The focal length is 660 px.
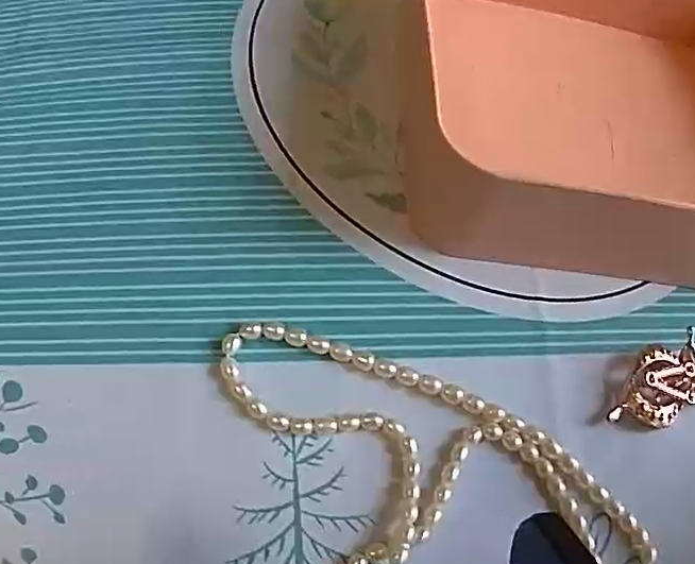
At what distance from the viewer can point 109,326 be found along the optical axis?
18.0 cm

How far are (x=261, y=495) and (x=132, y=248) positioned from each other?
0.084 meters

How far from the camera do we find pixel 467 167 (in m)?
0.165

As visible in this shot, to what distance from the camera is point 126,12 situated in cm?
23.4

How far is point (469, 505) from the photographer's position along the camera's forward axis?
172 millimetres

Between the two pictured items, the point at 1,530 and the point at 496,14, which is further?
the point at 496,14

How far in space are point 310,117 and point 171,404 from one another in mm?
108

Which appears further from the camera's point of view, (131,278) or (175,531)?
(131,278)

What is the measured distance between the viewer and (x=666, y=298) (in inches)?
8.28

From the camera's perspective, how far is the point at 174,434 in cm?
16.9

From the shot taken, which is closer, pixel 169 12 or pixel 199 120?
pixel 199 120

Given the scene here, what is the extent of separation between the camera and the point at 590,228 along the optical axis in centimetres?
18.2

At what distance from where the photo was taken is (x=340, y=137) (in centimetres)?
21.8

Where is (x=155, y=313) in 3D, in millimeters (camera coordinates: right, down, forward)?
(-55, 9, 183)

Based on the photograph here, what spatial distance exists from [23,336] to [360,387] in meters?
0.100

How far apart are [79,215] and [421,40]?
121 mm

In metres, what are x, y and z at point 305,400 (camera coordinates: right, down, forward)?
(-0.011, 0.033, 0.178)

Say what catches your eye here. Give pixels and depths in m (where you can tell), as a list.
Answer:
- white plate (307, 65): 0.230 m
- pearl necklace (403, 426)
- pink box (615, 245): 0.191 m
